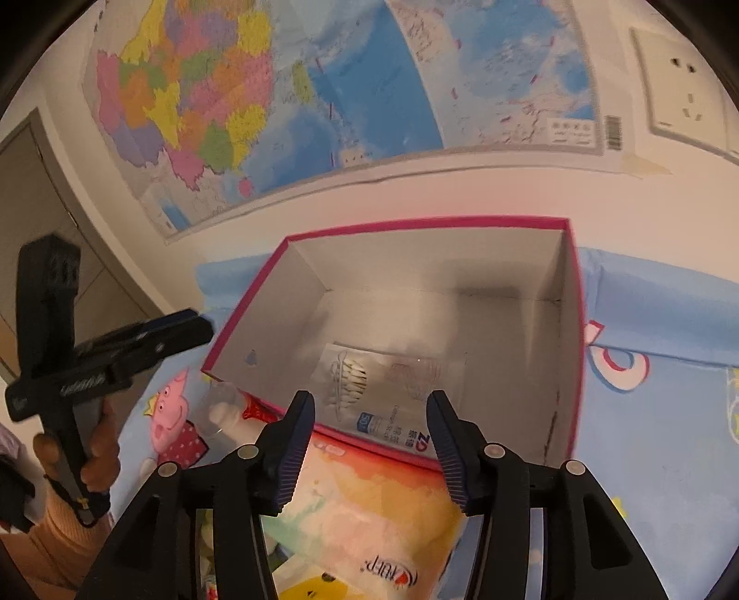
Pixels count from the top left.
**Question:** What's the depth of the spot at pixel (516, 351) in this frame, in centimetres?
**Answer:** I'd say 21.7 cm.

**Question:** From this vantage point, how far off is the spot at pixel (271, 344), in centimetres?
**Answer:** Roughly 29.6 cm from the viewpoint.

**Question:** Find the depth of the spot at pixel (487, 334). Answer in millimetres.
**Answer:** Depth: 237 mm.

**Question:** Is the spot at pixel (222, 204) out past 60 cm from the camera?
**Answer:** No

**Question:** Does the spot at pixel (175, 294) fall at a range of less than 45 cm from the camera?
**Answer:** No

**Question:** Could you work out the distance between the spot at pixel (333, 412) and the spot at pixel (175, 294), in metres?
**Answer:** Close to 1.104 m.

